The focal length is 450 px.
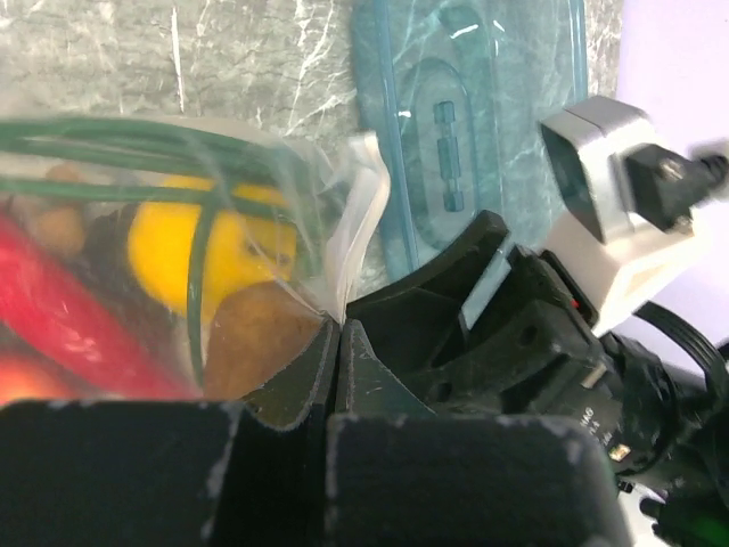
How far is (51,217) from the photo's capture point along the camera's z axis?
0.25 m

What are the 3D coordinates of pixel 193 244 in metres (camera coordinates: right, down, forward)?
(-0.104, -0.020, 0.271)

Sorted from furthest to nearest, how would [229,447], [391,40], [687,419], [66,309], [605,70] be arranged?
[605,70] → [391,40] → [66,309] → [687,419] → [229,447]

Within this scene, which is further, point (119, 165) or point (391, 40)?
point (391, 40)

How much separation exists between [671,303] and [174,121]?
699mm

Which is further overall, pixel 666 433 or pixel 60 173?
pixel 60 173

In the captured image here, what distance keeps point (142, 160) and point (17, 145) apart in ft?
0.20

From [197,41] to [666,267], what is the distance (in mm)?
294

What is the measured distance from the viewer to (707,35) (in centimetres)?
57.1

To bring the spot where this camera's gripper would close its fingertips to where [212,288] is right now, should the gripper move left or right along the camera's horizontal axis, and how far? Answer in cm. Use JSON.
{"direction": "left", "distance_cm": 8.5}

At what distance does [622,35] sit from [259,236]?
2.064 feet

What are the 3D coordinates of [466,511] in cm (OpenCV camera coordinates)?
(0.7, 1.5, 2.9)

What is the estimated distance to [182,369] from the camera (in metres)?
0.28

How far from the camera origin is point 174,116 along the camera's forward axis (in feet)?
0.94

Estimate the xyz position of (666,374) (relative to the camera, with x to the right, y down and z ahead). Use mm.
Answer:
(126, 41, 183)

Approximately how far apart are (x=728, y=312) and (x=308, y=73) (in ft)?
2.08

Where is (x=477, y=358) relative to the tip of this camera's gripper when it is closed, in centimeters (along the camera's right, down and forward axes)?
(4.3, 0.9, -0.5)

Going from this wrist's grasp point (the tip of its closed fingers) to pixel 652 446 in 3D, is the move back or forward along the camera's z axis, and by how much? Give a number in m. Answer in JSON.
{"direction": "forward", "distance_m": 0.025}

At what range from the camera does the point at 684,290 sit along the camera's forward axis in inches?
25.12

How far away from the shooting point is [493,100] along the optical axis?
468 millimetres

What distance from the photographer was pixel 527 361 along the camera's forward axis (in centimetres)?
12.9

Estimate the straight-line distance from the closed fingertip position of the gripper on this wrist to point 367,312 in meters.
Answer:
0.05

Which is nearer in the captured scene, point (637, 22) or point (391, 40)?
point (391, 40)

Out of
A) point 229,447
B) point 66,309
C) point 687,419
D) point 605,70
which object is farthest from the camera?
point 605,70

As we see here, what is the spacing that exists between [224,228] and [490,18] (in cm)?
36.1

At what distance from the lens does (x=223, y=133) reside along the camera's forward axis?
306 millimetres

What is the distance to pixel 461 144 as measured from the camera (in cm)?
44.8
